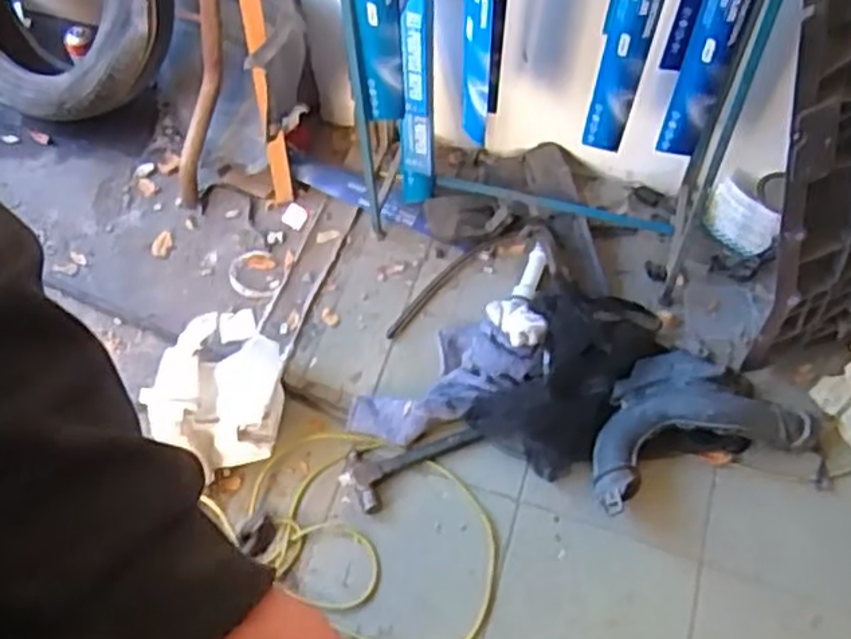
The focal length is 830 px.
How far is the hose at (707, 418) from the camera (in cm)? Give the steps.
Opposite edges: (590, 470), (816, 421)
True span: about 39.7 cm
Span in the image = sqrt((816 - 590)^2 + (470 - 421)^2) = 231 px
Depth = focal length * true span / span in the image = 830 * 39.7 / 231 = 142.6 cm
